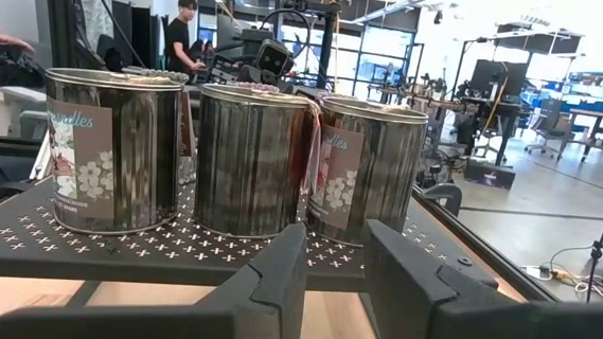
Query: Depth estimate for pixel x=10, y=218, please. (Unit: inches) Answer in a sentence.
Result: I'd say 8.6 in.
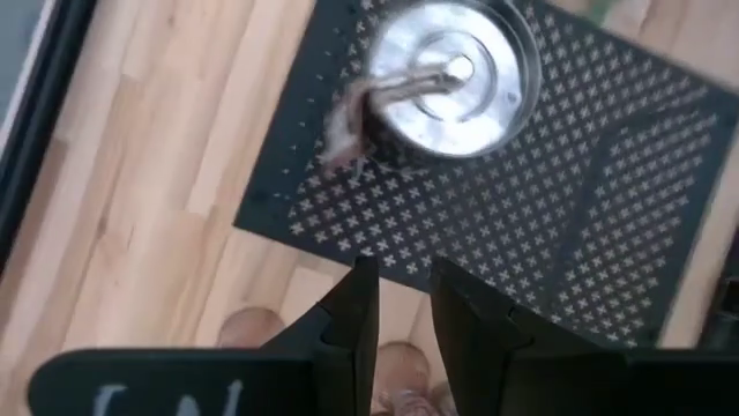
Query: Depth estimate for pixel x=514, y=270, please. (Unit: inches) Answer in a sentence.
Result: I'd say 10.2 in.
